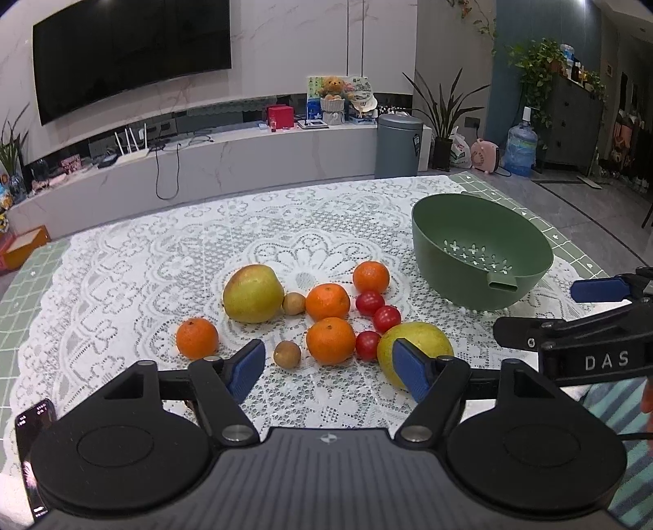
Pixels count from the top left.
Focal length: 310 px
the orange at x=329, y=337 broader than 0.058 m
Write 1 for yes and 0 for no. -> 0
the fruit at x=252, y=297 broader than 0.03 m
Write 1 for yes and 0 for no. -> 1
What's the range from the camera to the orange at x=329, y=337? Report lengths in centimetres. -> 27.3 cm.
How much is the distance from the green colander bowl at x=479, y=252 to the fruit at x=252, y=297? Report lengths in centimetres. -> 34.5 cm.
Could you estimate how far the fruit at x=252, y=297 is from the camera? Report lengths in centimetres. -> 30.0 cm.
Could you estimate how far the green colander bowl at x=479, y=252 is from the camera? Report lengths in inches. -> 17.1 in.
